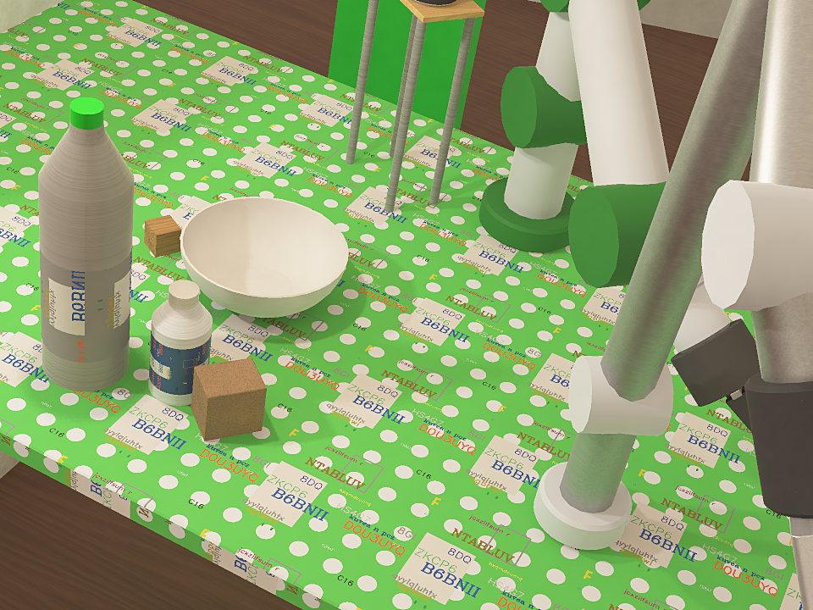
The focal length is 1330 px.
* **the box near column 228, row 399 distance from lens:** 1.31 m
* **the bottle near column 85, row 254-pixel column 671, row 242 closer to camera:** pixel column 671, row 242
* **depth reading for the block near column 162, row 235:** 1.54 m
* **straight-line distance the block near column 162, row 235 to the bottle near column 85, row 254:** 0.29 m
* **more distant of pixel column 167, row 337 / pixel column 461, row 152:** pixel column 461, row 152
* **pixel column 613, row 259 depth (from camera):** 1.24 m
* **camera depth of pixel column 686, row 360:** 1.26 m
* **pixel column 530, row 458 → the box near column 228, row 399 length:** 0.32 m
